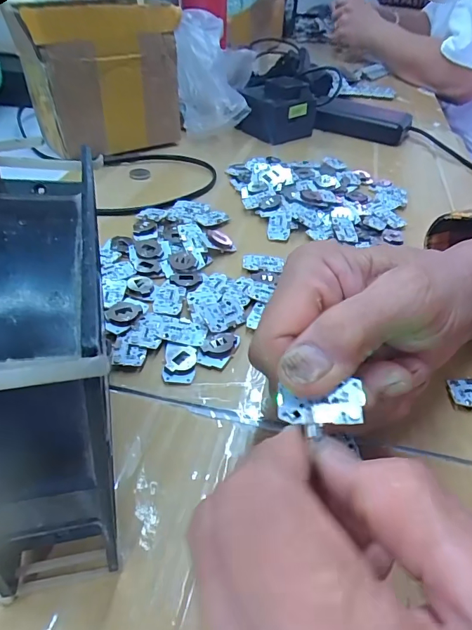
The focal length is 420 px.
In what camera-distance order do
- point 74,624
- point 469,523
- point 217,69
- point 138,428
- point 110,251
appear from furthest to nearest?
point 217,69 > point 110,251 > point 138,428 > point 74,624 > point 469,523

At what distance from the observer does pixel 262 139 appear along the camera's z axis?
0.507 metres

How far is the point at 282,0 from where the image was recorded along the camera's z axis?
91.2 centimetres

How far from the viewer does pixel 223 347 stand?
0.244 metres

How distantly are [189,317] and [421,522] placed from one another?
7.22 inches

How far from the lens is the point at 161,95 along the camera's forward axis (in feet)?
1.404

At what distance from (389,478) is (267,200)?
0.292 metres

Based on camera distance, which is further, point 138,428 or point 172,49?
point 172,49

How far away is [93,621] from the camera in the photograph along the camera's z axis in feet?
0.499

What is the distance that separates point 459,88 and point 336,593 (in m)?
0.913

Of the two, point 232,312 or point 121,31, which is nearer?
point 232,312

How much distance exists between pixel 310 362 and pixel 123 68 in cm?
36.1

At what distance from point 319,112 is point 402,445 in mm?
444

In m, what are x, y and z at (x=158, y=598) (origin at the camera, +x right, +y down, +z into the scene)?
(-0.029, 0.105, 0.157)

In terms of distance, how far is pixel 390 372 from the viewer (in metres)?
0.165

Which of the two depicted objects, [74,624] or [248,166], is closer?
[74,624]

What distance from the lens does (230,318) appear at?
0.261 meters

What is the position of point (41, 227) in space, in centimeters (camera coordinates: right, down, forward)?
(-5.4, -2.4, 11.9)

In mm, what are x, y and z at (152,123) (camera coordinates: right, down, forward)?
(-87, -199, 445)

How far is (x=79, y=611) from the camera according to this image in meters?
0.154

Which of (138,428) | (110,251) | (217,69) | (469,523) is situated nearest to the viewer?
(469,523)

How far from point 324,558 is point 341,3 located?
1052 mm

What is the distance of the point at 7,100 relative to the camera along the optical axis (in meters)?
0.533
